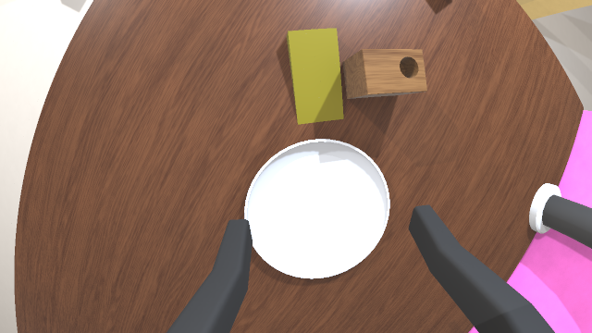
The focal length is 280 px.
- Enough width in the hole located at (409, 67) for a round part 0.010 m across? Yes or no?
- yes
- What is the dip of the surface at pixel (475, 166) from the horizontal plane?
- 0°
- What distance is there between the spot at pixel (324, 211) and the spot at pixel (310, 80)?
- 0.141 m
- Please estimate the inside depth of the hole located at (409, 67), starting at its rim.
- 0.026 m
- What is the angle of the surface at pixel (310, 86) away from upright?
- 79°
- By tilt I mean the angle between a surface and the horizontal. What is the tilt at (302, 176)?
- 0°
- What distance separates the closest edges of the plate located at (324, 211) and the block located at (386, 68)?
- 0.046 m
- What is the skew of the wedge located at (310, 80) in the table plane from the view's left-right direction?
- 83°
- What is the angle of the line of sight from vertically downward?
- 12°
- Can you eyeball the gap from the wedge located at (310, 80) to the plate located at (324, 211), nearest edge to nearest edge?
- 0.020 m
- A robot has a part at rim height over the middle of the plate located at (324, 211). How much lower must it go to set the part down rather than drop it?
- 0.011 m
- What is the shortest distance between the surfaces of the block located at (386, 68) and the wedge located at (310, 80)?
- 0.006 m
